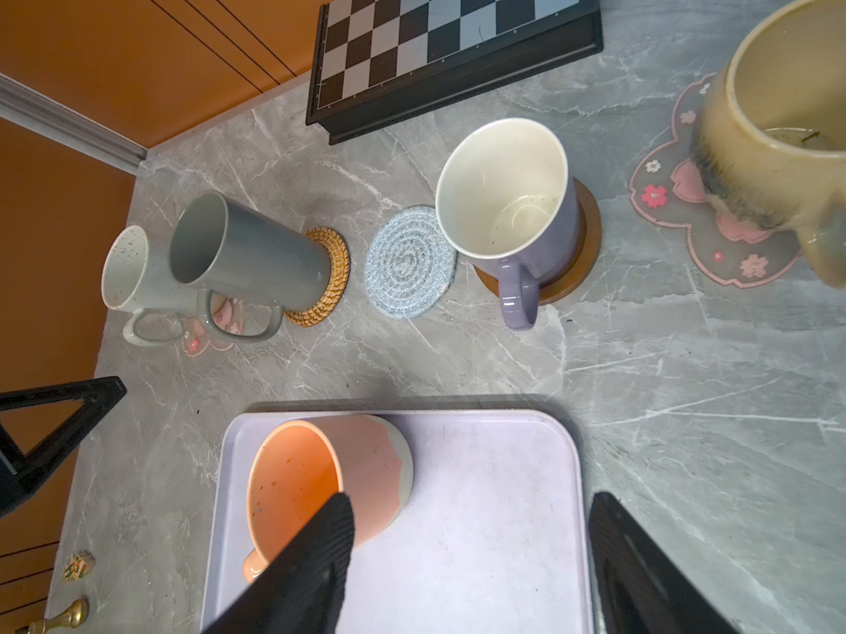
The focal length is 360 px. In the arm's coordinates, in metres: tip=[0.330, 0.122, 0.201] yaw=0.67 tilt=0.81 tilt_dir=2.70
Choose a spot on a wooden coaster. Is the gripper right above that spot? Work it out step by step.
Wooden coaster: pixel (589, 235)
Where the gripper would land: (571, 442)
Offset right in the picture ≈ 0.023 m
Offset up in the picture ≈ 0.141 m
Picture right, in the arm's axes = (cos(yaw), sin(yaw)) = (cos(0.67), sin(0.67)) = (0.784, 0.621)
Picture up, in the arm's axes = (-sin(yaw), cos(yaw)) = (-0.621, 0.784)
Move = offset right * picture right + offset up * picture up = 0.023 * (0.784, 0.621) + 0.141 * (-0.621, 0.784) = (-0.070, 0.125) m
Target = tip + move = (0.330, 0.122) + (-0.070, 0.125) = (0.260, 0.247) m
Distance to move = sqrt((-0.070)^2 + 0.125^2) = 0.143 m
Lined up (within 0.02 m)? 0.143 >= 0.02, so no
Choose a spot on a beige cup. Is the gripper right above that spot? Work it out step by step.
Beige cup: pixel (831, 110)
Where the gripper would land: (571, 442)
Offset right in the picture ≈ 0.169 m
Offset up in the picture ≈ 0.185 m
Picture right, in the arm's axes = (cos(yaw), sin(yaw)) = (cos(0.67), sin(0.67)) = (0.784, 0.621)
Picture up, in the arm's axes = (-sin(yaw), cos(yaw)) = (-0.621, 0.784)
Move = offset right * picture right + offset up * picture up = 0.169 * (0.784, 0.621) + 0.185 * (-0.621, 0.784) = (0.018, 0.250) m
Target = tip + move = (0.330, 0.122) + (0.018, 0.250) = (0.348, 0.372) m
Distance to move = sqrt(0.018^2 + 0.250^2) = 0.251 m
Lined up (within 0.02 m)? 0.251 >= 0.02, so no
